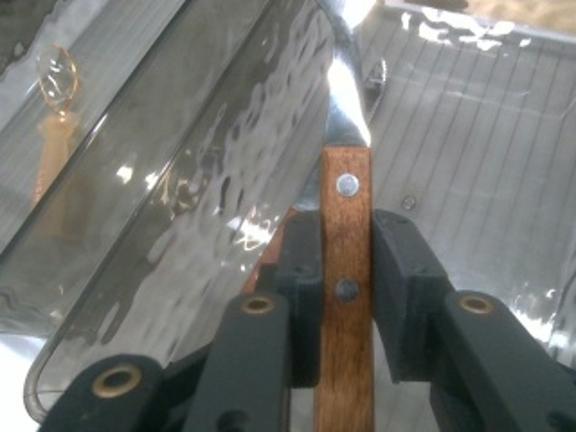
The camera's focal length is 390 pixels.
How far away does point column 495, row 371 sit from the point where this was shot? No need to be exact.
By my estimate, point column 495, row 371 is 50 mm from the camera.
Do you think the knife at pixel column 346, row 243 or point column 218, row 211 is closer to the camera?
In the depth comparison of the knife at pixel column 346, row 243 and point column 218, row 211, the closer one is the knife at pixel column 346, row 243.
Camera-wise, point column 83, row 323 or point column 429, row 107, which is closer?
Depth-wise, of point column 83, row 323 and point column 429, row 107, the nearer is point column 83, row 323.
